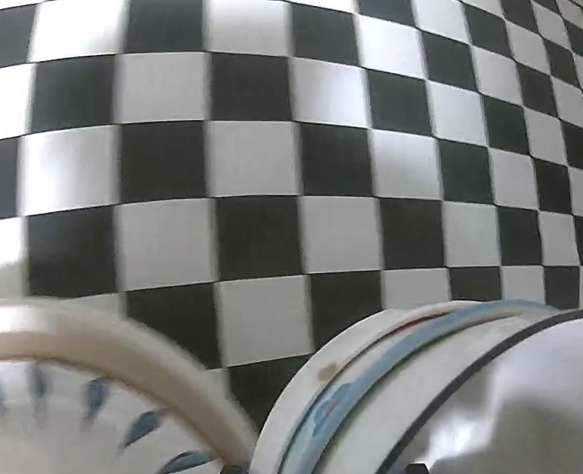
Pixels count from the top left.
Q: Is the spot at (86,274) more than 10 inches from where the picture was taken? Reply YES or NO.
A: NO
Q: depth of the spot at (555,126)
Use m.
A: 0.330
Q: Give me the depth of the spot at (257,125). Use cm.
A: 24.7
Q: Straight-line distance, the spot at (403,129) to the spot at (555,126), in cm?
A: 15.8
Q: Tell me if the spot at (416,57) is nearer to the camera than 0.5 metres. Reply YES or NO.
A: YES
